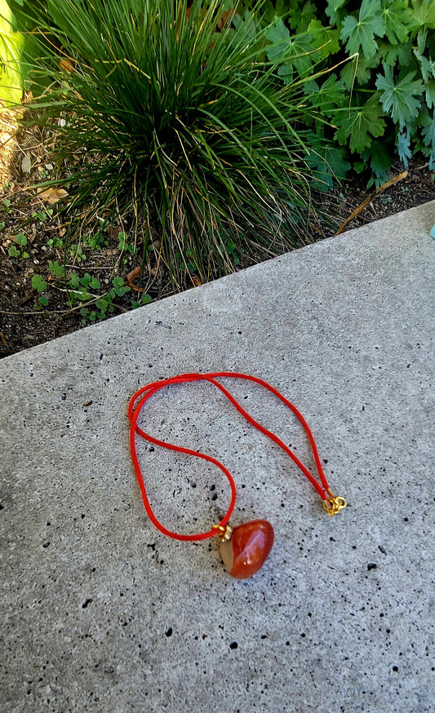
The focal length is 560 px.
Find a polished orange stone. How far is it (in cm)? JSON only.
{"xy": [247, 548], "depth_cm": 42.4}
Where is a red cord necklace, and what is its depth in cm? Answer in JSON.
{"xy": [247, 534], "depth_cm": 42.8}
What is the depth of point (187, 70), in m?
0.59
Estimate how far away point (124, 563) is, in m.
0.45
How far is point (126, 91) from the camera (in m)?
0.59
